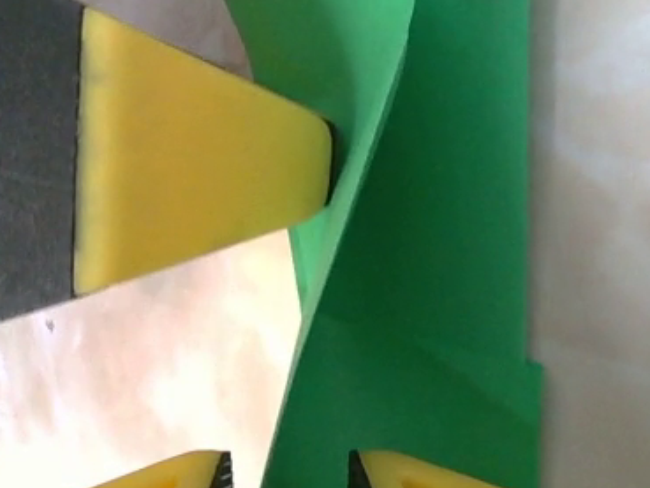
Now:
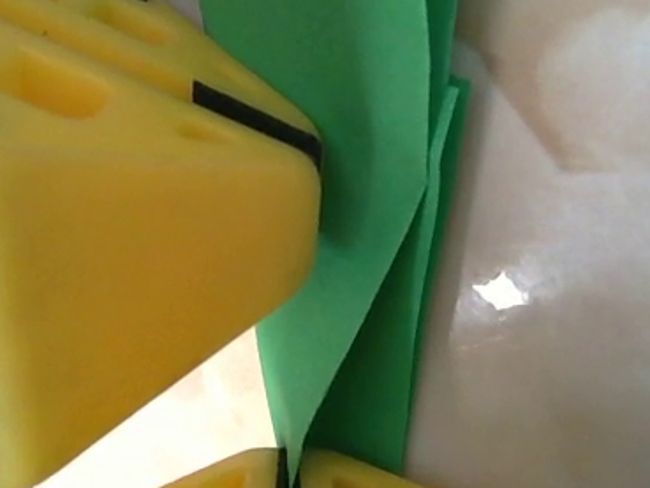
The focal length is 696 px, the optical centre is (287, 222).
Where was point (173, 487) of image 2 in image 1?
on the gripper
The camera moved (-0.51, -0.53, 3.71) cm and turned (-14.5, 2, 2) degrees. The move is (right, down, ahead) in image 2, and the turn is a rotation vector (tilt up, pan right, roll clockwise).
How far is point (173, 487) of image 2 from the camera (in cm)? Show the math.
Same point in image 1: it moves with the camera, so can't triangulate
Depth ≈ 7.9 cm
